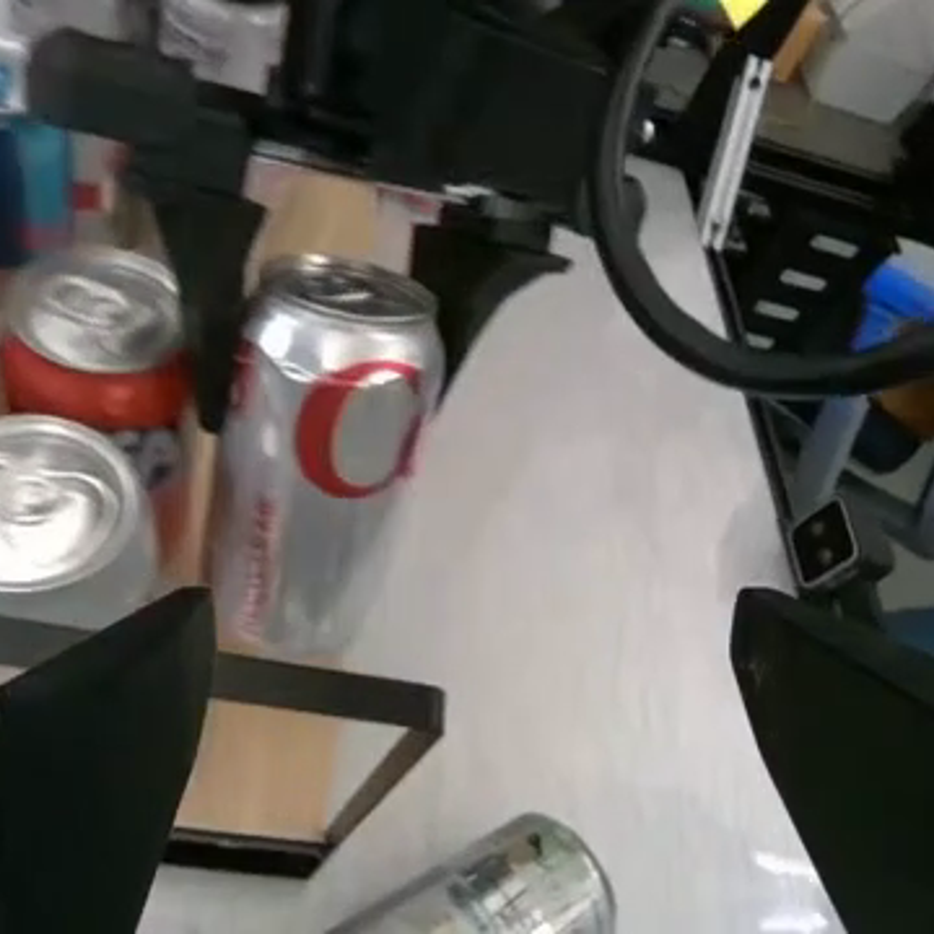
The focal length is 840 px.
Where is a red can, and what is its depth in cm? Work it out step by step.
Pixel: (92, 359)
Edge pixels: (9, 402), (188, 402)
Size in the image = 188 - 9 = 179 px
True size ≈ 5.1 cm
Depth = focal length * true size / size in the image = 840 * 5.1 / 179 = 23.9 cm
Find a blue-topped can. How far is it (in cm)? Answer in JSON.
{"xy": [1, 154], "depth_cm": 29.3}
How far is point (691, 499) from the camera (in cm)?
51.3
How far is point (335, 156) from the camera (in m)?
0.227
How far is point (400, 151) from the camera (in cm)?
21.5
